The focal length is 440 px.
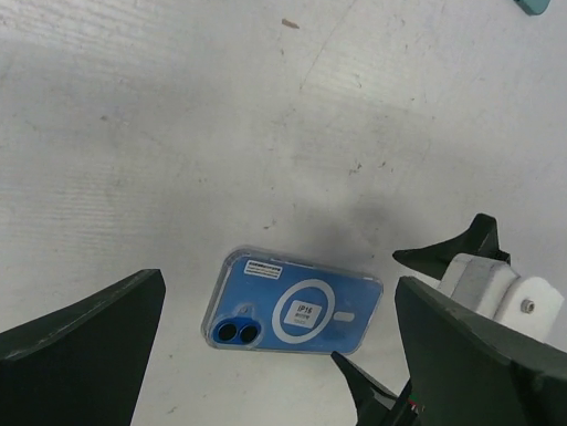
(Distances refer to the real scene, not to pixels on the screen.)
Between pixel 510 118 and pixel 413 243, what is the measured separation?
146mm

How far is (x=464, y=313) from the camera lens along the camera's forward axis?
10.4 cm

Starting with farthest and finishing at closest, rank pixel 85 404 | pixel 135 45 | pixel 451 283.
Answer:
pixel 135 45
pixel 451 283
pixel 85 404

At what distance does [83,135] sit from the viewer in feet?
0.77

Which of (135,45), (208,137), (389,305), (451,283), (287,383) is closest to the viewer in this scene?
(451,283)

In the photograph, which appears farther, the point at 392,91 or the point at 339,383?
the point at 339,383

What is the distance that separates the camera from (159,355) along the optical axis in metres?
0.30

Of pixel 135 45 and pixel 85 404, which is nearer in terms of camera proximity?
pixel 85 404

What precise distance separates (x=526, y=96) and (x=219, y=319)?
337mm

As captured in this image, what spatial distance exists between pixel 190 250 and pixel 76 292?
0.235ft

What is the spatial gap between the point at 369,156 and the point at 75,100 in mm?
202

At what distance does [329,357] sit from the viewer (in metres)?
0.38

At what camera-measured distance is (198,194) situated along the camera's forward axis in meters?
0.28

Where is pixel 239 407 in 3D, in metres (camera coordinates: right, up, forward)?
(-0.036, -0.159, 0.348)

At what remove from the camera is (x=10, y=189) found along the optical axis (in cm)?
22.6

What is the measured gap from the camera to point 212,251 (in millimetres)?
293

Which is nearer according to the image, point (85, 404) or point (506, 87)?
point (85, 404)

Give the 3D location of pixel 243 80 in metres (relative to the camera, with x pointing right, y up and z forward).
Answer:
(-0.024, 0.080, 0.267)

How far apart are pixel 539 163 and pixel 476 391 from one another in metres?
0.43

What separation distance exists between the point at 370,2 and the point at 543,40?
19.6 centimetres

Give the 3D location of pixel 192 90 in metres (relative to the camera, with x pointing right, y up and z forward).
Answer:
(-0.052, 0.071, 0.255)

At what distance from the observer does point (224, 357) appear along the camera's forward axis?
1.069 feet

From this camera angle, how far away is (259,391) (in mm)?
353
